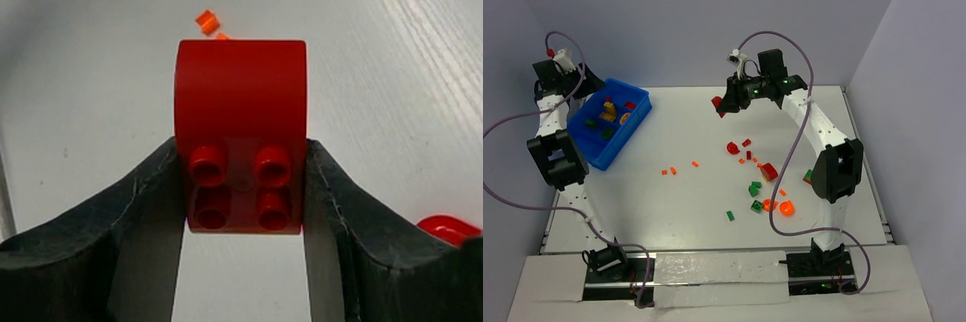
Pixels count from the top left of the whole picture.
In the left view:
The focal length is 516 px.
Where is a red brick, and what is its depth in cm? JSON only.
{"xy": [241, 126], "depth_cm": 12.2}
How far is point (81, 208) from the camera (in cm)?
9.3
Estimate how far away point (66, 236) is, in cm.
7.8
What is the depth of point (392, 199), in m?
0.365
